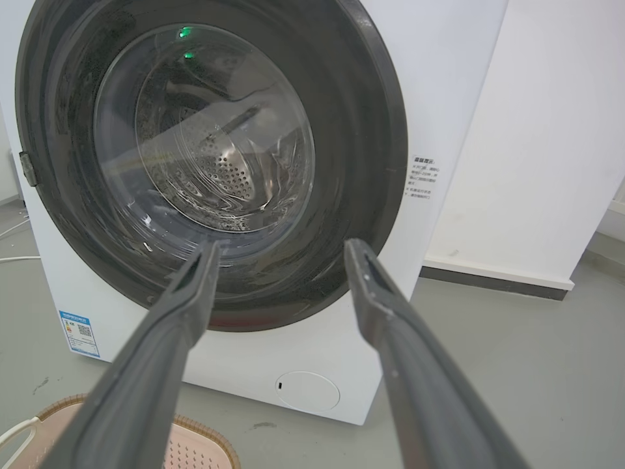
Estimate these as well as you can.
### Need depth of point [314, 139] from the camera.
14.4 in.

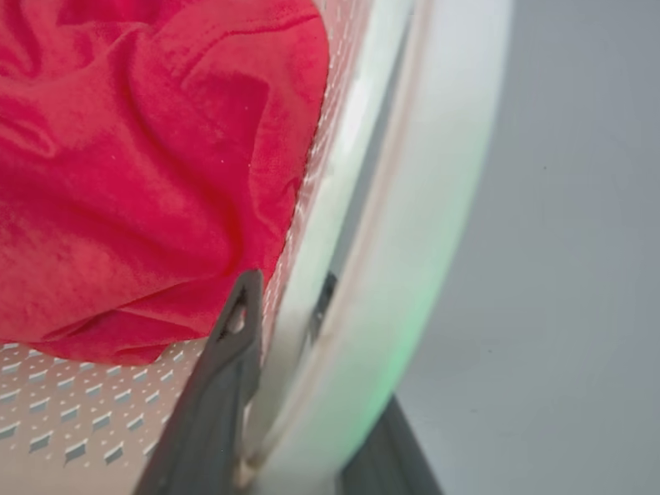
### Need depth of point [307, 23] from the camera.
7.0 in.

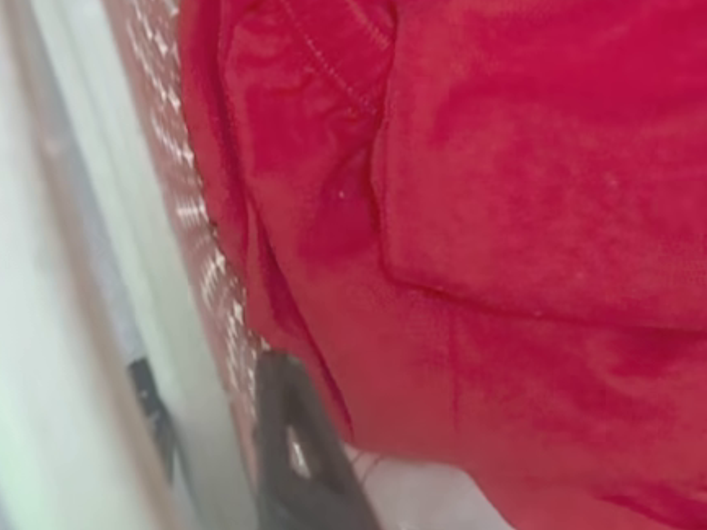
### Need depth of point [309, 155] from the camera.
8.6 in.

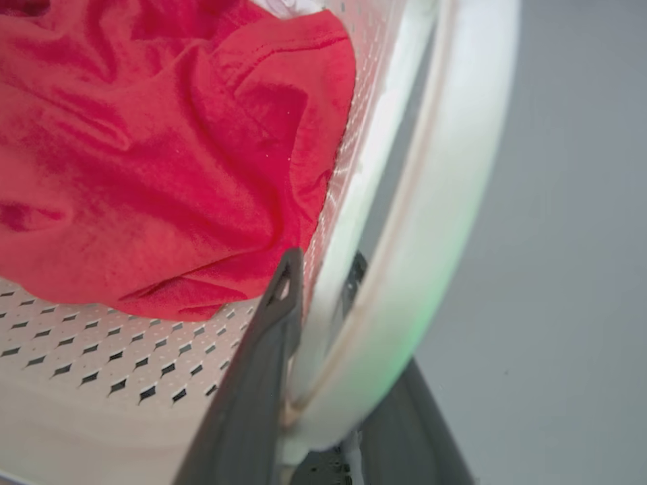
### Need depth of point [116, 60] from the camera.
7.0 in.

